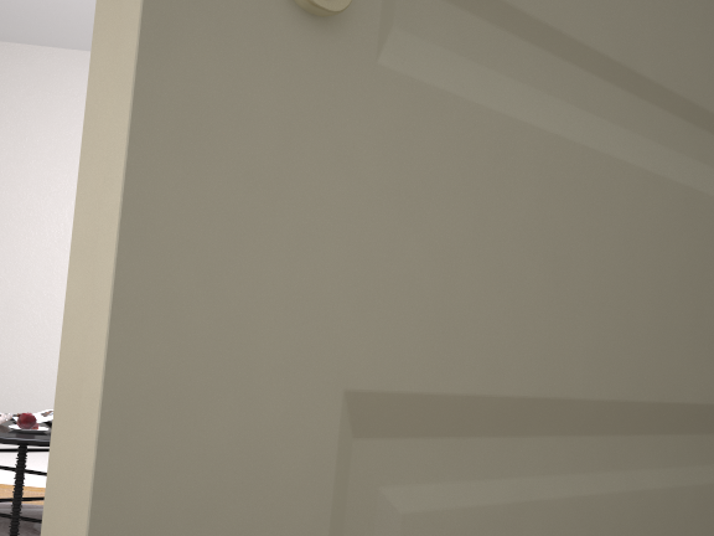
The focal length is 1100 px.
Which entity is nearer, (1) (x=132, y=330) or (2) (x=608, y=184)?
(1) (x=132, y=330)

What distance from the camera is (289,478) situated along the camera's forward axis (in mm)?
390

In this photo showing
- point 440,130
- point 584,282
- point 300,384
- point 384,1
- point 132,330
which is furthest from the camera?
point 584,282

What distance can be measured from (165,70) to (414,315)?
0.15m

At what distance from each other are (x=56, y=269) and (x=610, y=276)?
30.6 feet

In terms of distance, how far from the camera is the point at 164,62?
0.34 metres

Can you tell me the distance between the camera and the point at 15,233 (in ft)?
31.1

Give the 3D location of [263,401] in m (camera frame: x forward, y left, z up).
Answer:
(0.38, 0.03, -0.05)

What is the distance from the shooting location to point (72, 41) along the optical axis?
367 inches

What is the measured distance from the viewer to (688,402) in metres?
0.65

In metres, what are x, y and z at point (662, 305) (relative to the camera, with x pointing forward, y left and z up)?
(0.62, -0.17, -0.02)

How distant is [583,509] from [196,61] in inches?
13.1

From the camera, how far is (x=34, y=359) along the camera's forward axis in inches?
371

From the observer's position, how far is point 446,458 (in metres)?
0.48

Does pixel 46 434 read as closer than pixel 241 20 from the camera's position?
No

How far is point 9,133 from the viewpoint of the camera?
31.2 ft

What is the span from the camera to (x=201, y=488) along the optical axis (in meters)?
0.36

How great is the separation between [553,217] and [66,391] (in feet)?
0.85

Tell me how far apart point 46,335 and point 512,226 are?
9399 millimetres

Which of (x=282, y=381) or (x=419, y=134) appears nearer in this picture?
(x=282, y=381)

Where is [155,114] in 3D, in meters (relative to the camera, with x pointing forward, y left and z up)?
(0.34, 0.06, 0.05)

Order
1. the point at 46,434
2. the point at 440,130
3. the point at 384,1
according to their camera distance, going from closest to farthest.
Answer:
1. the point at 384,1
2. the point at 440,130
3. the point at 46,434

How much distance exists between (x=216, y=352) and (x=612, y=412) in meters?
0.29
